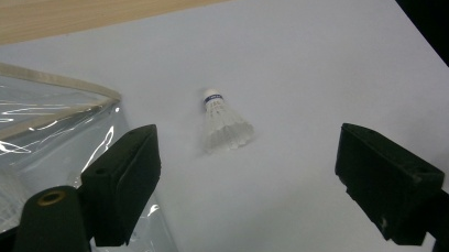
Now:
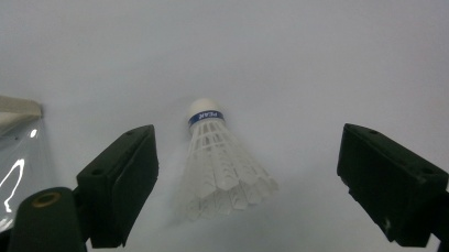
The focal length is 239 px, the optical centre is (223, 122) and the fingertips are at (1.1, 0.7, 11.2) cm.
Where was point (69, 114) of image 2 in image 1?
[135, 99]
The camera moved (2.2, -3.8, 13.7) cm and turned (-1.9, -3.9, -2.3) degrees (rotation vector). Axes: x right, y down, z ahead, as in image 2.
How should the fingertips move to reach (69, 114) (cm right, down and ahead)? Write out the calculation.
Match in image 1: (135, 99)
Lens distortion: small
With the camera's turn undone = (135, 99) rotated by (1.9, 3.9, 2.3) degrees = (154, 88)
Parallax in x = 154 - 69 = 85 px
Pixels from centre = 154 - 223 = -69 px
Depth = (focal length * move right - pixels from centre * move ahead) / parallax = (239 * 2.2 - (-69) * 13.7) / 85 = (525.8 - (-945.3)) / 85 = 1471.1 / 85 = 17.3 cm
Right of the camera = (x - centre x) * depth / focal length = (69 - 223) * 17.3 / 239 = -11.1 cm
Down from the camera = (y - centre y) * depth / focal length = (114 - 122) * 17.3 / 239 = -0.6 cm
From the fingertips = (right, down, depth) - fingertips = (-11.1, -0.6, 17.3) - (1.1, 0.7, 11.2) = (-12.2, -1.3, 6.1) cm
Is that point where the fingertips would close? no
